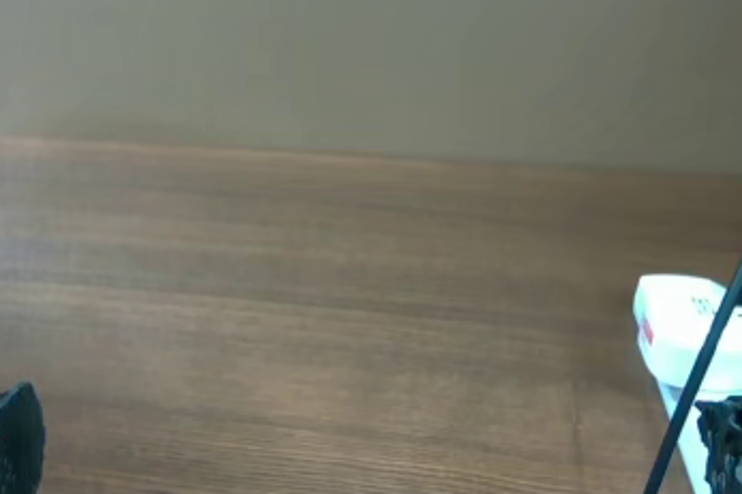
What is the depth gap between the gripper fingertips and the socket @ <698, 323>, along the approach direction only?
[a] 40.7 centimetres
[b] 9.9 centimetres
[c] 20.0 centimetres
[c] 20.0 centimetres
sideways move needed to align with the socket @ <698, 323>?
[a] right by 15.2 centimetres
[b] left by 15.2 centimetres
[a] right by 15.2 centimetres
